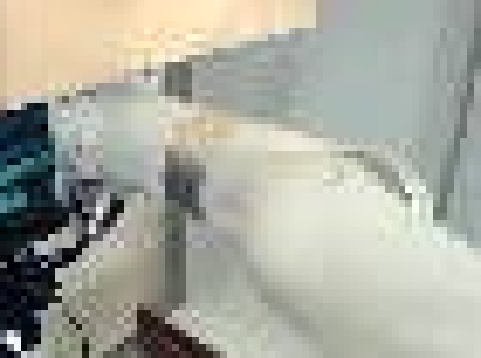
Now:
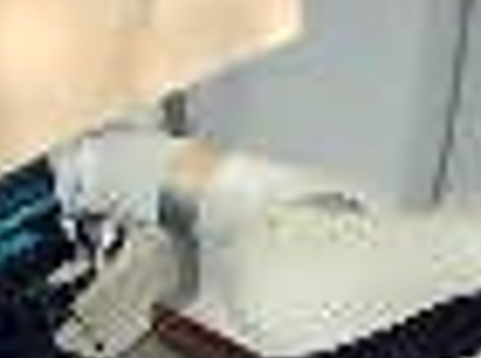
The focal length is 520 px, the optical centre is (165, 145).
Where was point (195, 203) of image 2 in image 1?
[202, 162]
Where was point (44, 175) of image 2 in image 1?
[38, 131]
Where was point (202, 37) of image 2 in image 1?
[215, 6]
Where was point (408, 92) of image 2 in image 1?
[415, 102]
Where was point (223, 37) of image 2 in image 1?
out of view
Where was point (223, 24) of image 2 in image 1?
out of view
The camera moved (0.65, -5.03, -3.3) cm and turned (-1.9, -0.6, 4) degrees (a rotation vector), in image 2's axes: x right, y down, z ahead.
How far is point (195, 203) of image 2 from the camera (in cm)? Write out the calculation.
Same point in image 1: (202, 162)
Lens distortion: small
With the camera's turn undone = (202, 162) rotated by (1.9, 0.6, -4) degrees = (208, 142)
Disparity in y = 142 - 203 = -61 px
Pixels from centre = 142 - 145 = -3 px
Depth = (focal length * move down - pixels from centre * move ahead) / disparity = (520 * (-5.03) - (-3) * (-3.3)) / (-61) = (-2615.6 - 9.9) / (-61) = -2625.5 / (-61) = 43.0 cm
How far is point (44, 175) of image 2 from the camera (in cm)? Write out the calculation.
Same point in image 1: (38, 131)
Lens distortion: small
With the camera's turn undone = (38, 131) rotated by (1.9, 0.6, -4) degrees = (42, 122)
Disparity in y = 122 - 175 = -53 px
Pixels from centre = 122 - 145 = -23 px
Depth = (focal length * move down - pixels from centre * move ahead) / disparity = (520 * (-5.03) - (-23) * (-3.3)) / (-53) = (-2615.6 - 75.9) / (-53) = -2691.5 / (-53) = 50.8 cm
